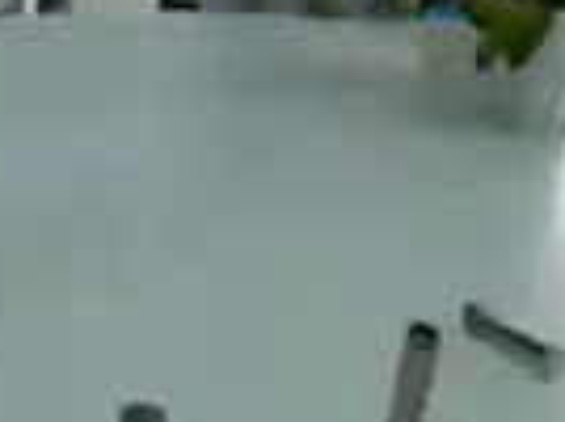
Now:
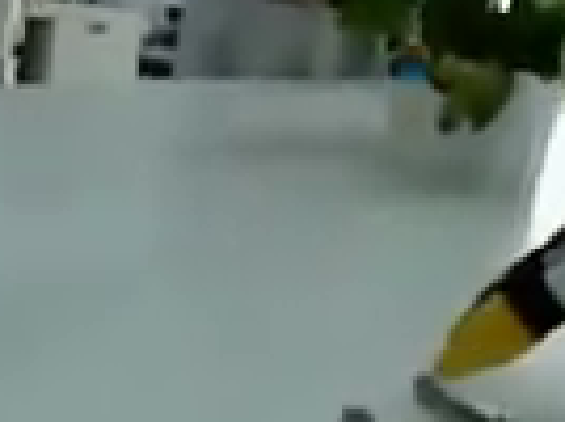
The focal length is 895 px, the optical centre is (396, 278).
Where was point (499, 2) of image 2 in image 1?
out of view
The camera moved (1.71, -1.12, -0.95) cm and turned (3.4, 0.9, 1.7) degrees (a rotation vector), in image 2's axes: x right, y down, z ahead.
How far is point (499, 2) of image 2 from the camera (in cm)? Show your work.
Same point in image 1: out of view, so can't triangulate
Estimated depth ≈ 84.3 cm
